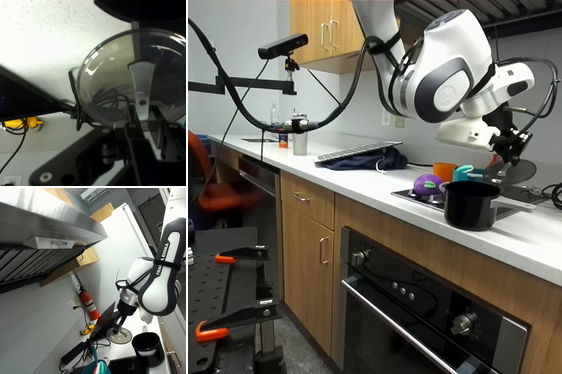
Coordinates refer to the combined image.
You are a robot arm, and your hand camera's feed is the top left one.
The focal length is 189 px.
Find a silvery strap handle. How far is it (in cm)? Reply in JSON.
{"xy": [143, 77], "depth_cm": 16.2}
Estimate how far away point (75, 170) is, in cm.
8.9
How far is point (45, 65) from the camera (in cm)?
35.7
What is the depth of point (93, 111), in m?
0.19
